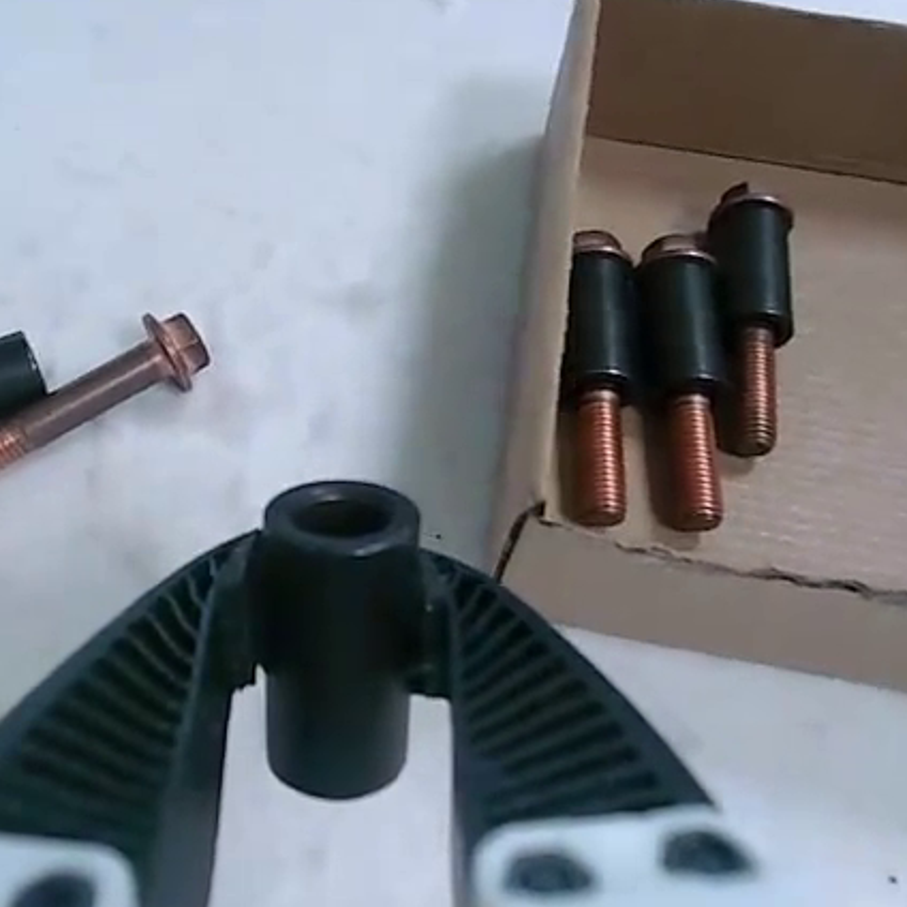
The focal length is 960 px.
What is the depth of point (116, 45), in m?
0.301
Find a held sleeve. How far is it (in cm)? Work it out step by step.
Pixel: (345, 638)
Edges: (330, 481), (349, 799)
Apparent span = √((349 − 330)² + (799 − 481)²) = 319 px
Physical span ≈ 4.2 cm
Distance = focal length × physical span / apparent span = 960 × 4.2 / 319 = 12.6 cm
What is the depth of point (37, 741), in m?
0.090
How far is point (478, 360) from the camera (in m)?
0.241
